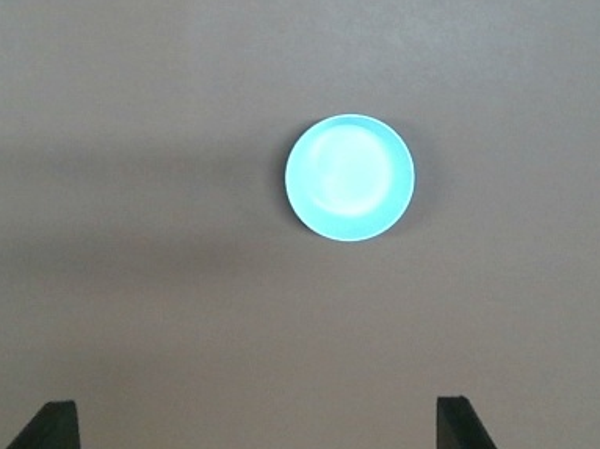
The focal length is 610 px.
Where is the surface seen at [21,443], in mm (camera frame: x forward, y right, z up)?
(129, -59, -46)

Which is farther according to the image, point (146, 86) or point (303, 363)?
point (303, 363)

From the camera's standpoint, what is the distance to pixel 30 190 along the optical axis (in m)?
0.611

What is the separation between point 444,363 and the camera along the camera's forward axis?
651 millimetres

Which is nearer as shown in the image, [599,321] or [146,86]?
[146,86]

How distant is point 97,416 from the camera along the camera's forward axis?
2.191 feet

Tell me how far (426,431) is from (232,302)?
0.832ft

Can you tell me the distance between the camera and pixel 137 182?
60.8 centimetres

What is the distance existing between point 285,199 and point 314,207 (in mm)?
32

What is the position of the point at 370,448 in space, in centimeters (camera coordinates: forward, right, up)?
(67.4, 7.7, -24.3)

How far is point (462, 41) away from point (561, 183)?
6.88 inches

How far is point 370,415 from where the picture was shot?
66.5 centimetres

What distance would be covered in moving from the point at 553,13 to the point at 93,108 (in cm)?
45.5

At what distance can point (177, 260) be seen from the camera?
62.7 centimetres

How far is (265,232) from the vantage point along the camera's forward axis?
0.619m

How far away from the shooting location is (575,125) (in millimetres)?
591
